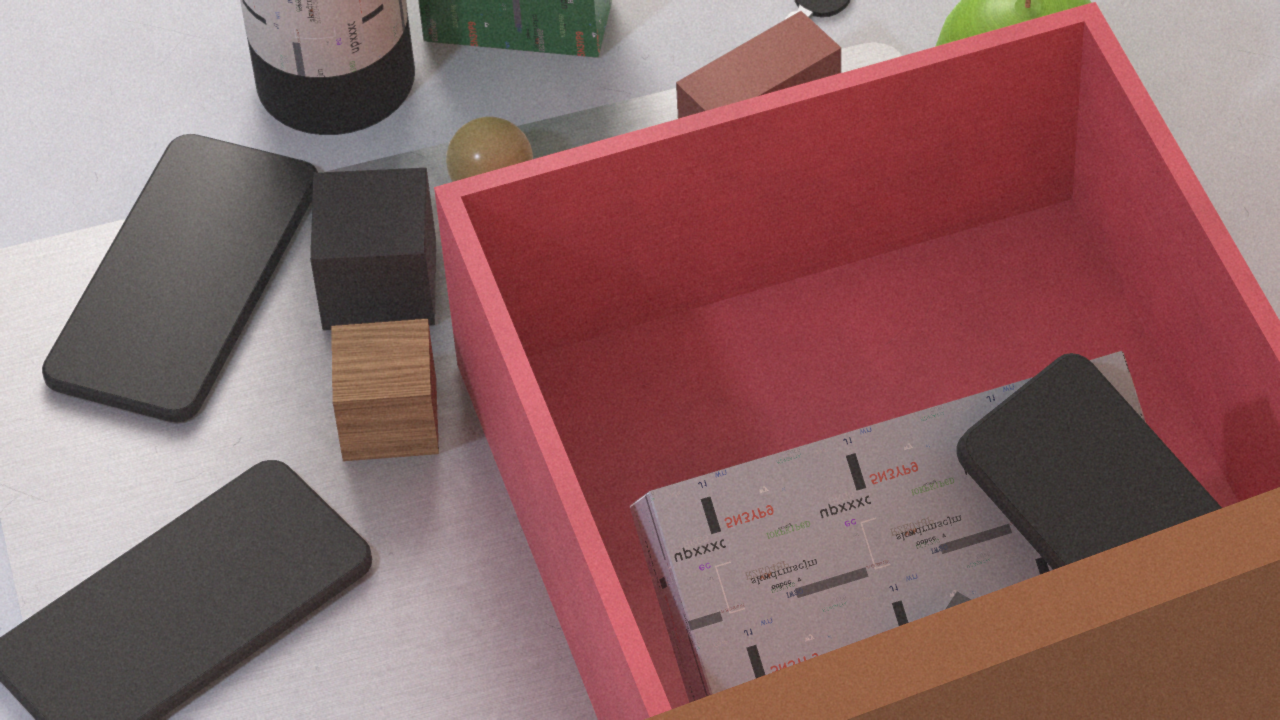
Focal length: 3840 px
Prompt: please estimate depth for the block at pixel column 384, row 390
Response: 1.65 metres

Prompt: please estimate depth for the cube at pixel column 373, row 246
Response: 1.69 metres

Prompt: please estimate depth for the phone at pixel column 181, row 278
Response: 1.74 metres

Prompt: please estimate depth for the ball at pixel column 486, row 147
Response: 1.74 metres

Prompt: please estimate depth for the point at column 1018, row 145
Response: 1.71 metres

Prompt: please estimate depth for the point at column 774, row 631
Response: 1.50 metres

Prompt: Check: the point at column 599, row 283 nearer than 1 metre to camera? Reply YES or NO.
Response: NO

